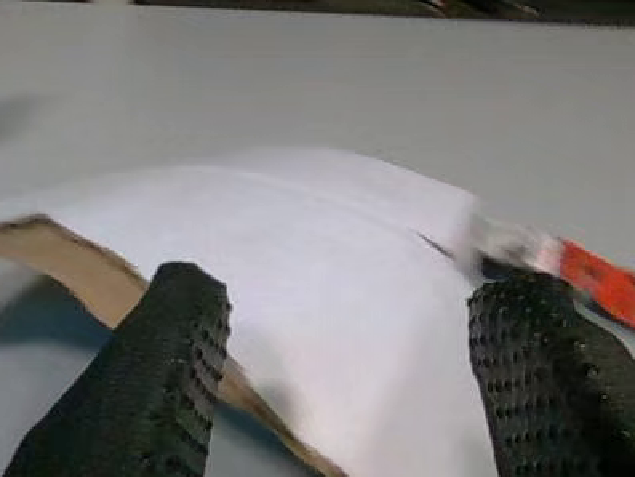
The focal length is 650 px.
**Question:** how much further back is point [403, 360] compared to point [586, 402]
Use cm. Roughly is fine. Say it as you would aloud.
**Answer:** ten centimetres

**Question:** From the camera, how far is point [19, 368], in cm? Roughly is fine. Say it as you would aloud.
**Answer:** twenty-two centimetres

**Question:** Of the two, point [511, 359] and point [347, 312], which is closest to the camera?
**Answer:** point [511, 359]

**Question:** Is point [517, 476] further back in the scene than point [311, 362]? (Y/N)
**Answer:** N

**Question:** How long would a straight line from point [19, 368] to point [347, 312] be, in cm? Roughly is fine. Say it as you would aloud.
**Answer:** twelve centimetres

**Question:** what is distance between point [311, 362] and point [517, 476]
Use cm. Roughly is fine. Say it as you would aloud.
**Answer:** seven centimetres

**Question:** dist point [511, 359] to point [586, 402], in cm? Roughly is fine. Say it as you would aloud.
**Answer:** two centimetres

